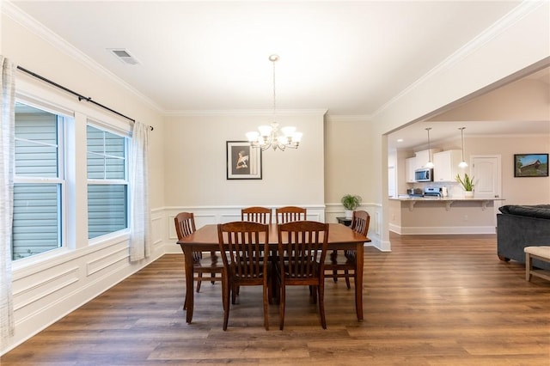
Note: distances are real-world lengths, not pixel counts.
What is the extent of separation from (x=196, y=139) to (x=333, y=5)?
11.4 ft

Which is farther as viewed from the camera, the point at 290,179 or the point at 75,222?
the point at 290,179

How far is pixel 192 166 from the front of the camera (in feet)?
15.6

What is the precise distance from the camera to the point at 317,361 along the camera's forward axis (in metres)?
1.81

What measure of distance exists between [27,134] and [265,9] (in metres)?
2.41

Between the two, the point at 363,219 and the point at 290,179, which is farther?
the point at 290,179

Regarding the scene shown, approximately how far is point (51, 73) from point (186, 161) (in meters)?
2.52

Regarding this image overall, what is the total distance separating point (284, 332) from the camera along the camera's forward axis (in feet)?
7.13

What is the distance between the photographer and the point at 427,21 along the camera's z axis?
2.11m

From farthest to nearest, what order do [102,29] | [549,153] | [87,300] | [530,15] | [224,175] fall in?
[549,153]
[224,175]
[87,300]
[102,29]
[530,15]

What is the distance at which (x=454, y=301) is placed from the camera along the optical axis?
2.69 metres

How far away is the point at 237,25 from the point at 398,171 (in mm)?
8049

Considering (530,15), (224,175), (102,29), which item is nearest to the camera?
(530,15)

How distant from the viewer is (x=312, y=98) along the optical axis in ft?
13.2

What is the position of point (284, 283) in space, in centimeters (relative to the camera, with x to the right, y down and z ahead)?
(9, 90, 222)

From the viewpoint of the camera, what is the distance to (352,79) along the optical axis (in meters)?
3.29

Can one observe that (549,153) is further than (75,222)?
Yes

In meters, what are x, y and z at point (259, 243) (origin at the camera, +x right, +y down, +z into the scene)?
(-0.14, 0.55, 2.27)

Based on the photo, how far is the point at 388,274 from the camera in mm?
3504

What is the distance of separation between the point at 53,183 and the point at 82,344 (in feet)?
5.00

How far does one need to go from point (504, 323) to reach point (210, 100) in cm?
454

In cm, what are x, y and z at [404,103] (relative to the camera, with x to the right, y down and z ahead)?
(196, -121, 378)

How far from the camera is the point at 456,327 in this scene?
2.21 m
